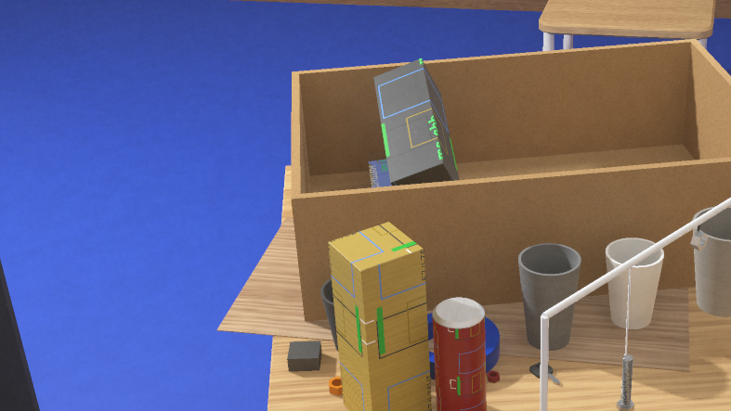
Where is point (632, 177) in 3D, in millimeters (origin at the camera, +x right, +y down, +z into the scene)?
(310, -32, 1290)

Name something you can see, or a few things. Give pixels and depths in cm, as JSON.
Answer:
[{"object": "nut", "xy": [335, 386], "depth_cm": 122.7}, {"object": "can", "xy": [460, 362], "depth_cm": 112.1}, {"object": "cup", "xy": [728, 260], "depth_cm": 115.0}]

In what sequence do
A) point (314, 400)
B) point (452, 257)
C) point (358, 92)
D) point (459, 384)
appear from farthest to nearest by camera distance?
1. point (358, 92)
2. point (452, 257)
3. point (314, 400)
4. point (459, 384)

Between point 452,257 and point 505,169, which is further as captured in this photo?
point 505,169

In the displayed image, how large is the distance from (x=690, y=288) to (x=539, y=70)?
43.1 cm

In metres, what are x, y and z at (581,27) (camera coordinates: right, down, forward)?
(0.554, -0.457, 2.840)

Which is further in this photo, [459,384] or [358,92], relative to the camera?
[358,92]

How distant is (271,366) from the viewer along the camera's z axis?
4.216 feet

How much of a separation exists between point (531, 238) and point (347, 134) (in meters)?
0.440

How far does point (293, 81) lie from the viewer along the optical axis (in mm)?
1597

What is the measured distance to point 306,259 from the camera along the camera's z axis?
1317mm

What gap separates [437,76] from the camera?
1.635 m

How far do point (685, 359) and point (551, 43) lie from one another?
5.781 feet

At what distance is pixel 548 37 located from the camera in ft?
9.468

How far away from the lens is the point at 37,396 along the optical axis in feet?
7.797

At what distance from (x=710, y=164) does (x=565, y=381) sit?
1.014 ft

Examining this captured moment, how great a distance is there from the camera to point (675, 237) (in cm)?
107.8

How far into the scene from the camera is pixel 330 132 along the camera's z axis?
5.471ft
